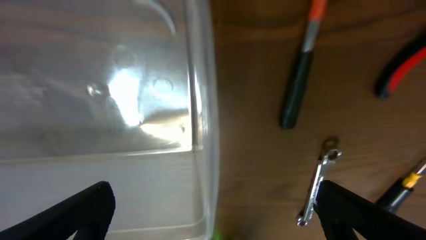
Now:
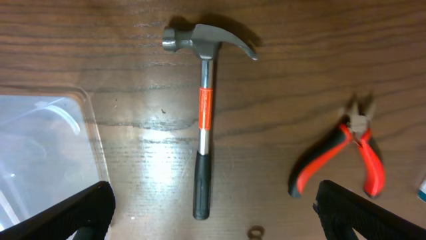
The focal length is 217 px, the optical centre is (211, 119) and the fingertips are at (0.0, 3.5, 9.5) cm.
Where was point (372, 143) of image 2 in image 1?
out of view
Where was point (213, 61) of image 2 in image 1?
out of view
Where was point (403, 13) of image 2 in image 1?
out of view
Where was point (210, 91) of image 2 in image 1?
out of view
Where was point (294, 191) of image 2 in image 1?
[384, 91]
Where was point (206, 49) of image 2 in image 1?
out of view
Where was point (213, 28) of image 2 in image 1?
out of view
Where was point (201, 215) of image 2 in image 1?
[288, 123]
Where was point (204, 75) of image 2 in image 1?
out of view
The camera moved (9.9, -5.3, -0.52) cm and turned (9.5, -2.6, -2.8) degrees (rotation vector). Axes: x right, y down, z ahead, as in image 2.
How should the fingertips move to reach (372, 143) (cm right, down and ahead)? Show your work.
Same point in image 1: out of view, so can't triangulate
Estimated depth ~ 19.7 cm
Right of the camera ~ 14.9 cm
Down from the camera ~ 2.3 cm
From the fingertips = (right, down, depth) - fingertips = (14.9, 2.3, 19.7) - (0.0, 3.5, 9.5) = (14.9, -1.2, 10.2) cm
Would closing now pinch that exact spot? no
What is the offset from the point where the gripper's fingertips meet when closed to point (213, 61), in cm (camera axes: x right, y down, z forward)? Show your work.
Same point in image 1: out of view, so can't triangulate
Estimated depth ~ 15.6 cm
Right of the camera = (x - centre x) * depth / focal length = (213 - 211) * 15.6 / 217 = 0.1 cm
Down from the camera = (y - centre y) * depth / focal length = (61 - 119) * 15.6 / 217 = -4.2 cm
From the fingertips = (right, down, depth) - fingertips = (0.1, -4.2, 15.6) - (0.0, 3.5, 9.5) = (0.1, -7.7, 6.1) cm
Would closing now pinch that exact spot? no
